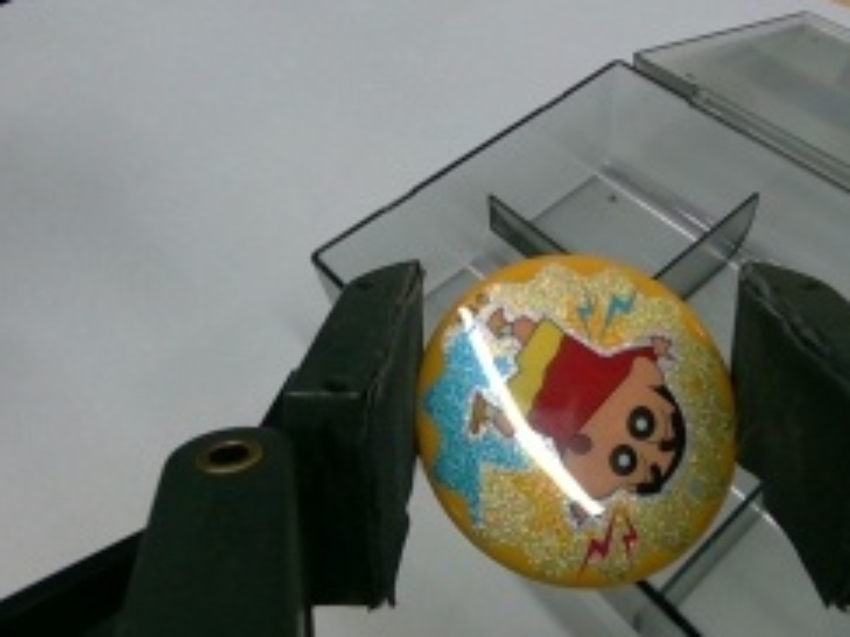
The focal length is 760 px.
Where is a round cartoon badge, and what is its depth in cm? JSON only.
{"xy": [571, 393], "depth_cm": 8.8}
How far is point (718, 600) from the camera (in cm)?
18.2
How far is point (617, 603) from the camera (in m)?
0.174
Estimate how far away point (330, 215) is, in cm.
27.8
